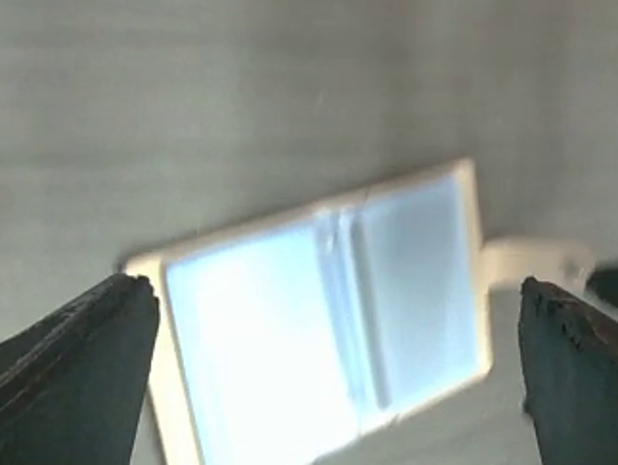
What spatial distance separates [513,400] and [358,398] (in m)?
0.10

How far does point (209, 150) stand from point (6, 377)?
18.0 centimetres

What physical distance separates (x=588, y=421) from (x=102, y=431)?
2.90 inches

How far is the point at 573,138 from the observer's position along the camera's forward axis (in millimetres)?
362

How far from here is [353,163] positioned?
0.30 meters

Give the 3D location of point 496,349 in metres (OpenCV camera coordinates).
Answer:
(0.091, 0.056, 0.360)

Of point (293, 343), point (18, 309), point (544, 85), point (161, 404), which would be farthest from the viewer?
point (544, 85)

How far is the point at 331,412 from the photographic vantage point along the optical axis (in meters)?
0.32

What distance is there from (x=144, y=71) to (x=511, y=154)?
175 mm

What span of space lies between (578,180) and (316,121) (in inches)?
6.10

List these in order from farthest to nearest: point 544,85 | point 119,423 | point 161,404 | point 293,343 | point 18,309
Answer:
point 544,85
point 293,343
point 161,404
point 18,309
point 119,423

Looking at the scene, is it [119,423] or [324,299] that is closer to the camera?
[119,423]

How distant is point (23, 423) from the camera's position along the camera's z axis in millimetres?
91

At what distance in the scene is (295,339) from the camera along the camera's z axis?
0.992 ft

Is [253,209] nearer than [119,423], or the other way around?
[119,423]

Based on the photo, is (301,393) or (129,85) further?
(301,393)

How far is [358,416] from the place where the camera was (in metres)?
0.32

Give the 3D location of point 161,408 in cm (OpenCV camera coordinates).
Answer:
(-5.3, 6.4, 27.8)

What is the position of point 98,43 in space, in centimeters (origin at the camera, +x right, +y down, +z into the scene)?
(-6.8, -6.2, 24.6)

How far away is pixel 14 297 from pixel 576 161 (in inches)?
10.36

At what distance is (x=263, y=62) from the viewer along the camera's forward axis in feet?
0.90

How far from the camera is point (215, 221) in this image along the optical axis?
0.28 meters

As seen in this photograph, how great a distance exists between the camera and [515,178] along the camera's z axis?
1.141 feet
